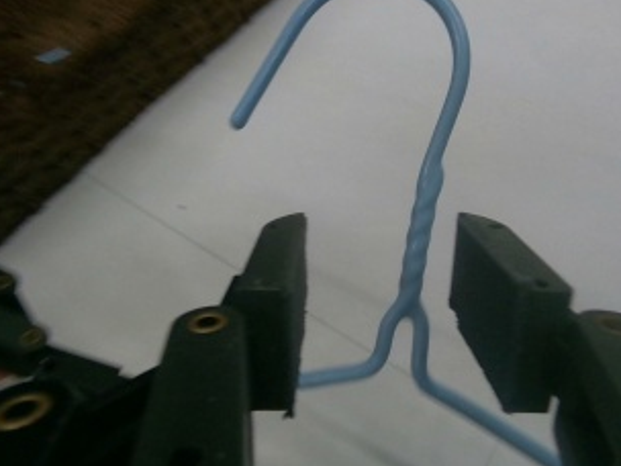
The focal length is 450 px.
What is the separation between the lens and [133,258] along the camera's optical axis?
0.832 feet

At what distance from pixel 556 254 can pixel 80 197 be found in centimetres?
27.5

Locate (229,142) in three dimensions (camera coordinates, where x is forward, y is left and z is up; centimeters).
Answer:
(28.4, 5.0, 5.7)

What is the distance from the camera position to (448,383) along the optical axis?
0.178 m

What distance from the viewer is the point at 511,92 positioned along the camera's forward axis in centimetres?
24.9

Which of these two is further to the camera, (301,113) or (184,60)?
(184,60)

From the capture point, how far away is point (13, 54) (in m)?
0.242

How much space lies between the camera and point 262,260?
0.084m

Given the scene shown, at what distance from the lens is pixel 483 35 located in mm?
279

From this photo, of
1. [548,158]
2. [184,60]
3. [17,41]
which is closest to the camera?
[548,158]

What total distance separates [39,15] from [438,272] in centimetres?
24.7

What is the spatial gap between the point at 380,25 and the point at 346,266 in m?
0.189

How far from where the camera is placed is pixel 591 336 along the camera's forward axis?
62 mm

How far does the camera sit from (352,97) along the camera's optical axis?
279 mm

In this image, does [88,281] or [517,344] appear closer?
[517,344]

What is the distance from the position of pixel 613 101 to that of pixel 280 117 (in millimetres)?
192

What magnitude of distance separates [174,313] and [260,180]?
0.286 feet

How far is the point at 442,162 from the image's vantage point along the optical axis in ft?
0.774

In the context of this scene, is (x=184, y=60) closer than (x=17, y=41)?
No

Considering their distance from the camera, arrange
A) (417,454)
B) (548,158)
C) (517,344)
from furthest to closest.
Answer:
(548,158), (417,454), (517,344)

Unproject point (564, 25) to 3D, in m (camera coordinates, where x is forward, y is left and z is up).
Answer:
(0.266, -0.161, 0.131)

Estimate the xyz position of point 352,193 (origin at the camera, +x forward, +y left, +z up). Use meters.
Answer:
(0.240, -0.023, 0.022)

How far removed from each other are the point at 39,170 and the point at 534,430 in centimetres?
29.8
